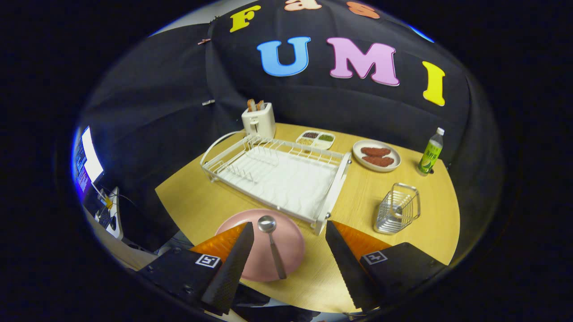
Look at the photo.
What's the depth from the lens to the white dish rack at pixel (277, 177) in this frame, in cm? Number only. 45.2
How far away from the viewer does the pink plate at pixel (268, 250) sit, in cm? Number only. 25.8
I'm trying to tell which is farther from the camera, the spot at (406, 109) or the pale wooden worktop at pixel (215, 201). spot at (406, 109)
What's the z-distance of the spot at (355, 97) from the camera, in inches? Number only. 23.4
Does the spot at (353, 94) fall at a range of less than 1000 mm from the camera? Yes.
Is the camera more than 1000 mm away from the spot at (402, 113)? No.
